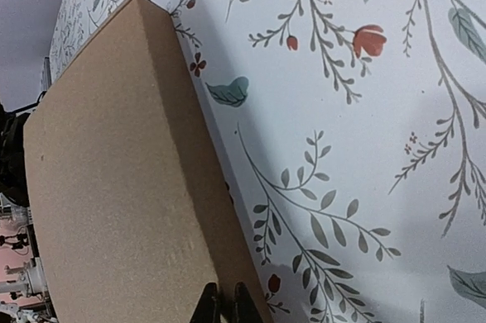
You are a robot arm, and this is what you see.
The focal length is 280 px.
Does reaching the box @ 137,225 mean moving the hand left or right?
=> left
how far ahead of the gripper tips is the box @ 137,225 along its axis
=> 1.1in
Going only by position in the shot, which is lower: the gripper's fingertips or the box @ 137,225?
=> the gripper's fingertips
